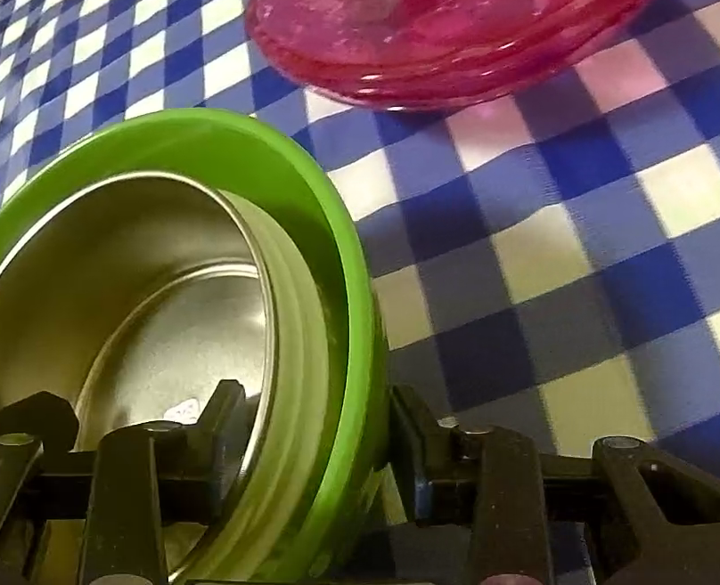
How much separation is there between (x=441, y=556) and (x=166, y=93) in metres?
0.280

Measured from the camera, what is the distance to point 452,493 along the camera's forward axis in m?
0.094

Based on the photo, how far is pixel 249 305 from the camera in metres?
0.164

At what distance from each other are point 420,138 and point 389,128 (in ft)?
0.049

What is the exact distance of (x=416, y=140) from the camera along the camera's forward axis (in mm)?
252

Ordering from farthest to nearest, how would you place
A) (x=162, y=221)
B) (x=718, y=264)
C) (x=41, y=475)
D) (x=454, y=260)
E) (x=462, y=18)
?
(x=462, y=18) → (x=454, y=260) → (x=718, y=264) → (x=162, y=221) → (x=41, y=475)

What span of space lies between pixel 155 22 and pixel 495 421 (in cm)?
32.5

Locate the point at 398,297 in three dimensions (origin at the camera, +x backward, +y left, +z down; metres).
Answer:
(-0.227, -0.013, 0.002)

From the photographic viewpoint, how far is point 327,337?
0.385 feet

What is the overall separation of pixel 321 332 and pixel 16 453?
0.056m

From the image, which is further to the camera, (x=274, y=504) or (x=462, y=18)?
(x=462, y=18)

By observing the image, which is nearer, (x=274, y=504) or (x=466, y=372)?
(x=274, y=504)

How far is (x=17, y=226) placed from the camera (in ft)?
0.533

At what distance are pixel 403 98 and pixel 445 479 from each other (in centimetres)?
14.8

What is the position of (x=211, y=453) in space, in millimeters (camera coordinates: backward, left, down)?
(-99, 22, 25)

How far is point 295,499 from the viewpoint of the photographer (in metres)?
0.104

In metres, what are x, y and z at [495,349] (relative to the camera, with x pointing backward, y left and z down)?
(-0.205, -0.042, 0.018)

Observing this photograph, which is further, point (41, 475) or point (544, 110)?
point (544, 110)

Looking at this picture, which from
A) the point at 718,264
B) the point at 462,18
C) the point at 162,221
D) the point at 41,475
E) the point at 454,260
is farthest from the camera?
the point at 462,18

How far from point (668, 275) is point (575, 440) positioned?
5.7cm

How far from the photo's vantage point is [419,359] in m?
0.215

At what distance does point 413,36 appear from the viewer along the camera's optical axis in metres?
0.257

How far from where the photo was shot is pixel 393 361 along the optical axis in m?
0.218
